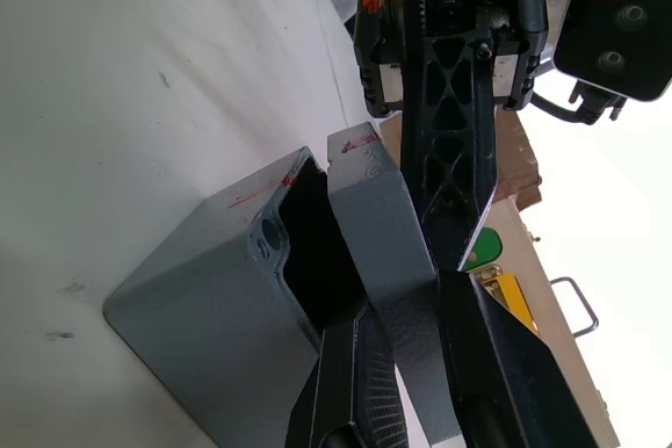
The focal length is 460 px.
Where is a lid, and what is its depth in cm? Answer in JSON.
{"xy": [382, 226], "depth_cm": 8.7}
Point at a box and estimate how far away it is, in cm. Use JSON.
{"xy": [214, 337], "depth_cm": 10.7}
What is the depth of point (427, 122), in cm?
12.6
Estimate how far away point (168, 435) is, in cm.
11.1
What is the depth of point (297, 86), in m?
0.32
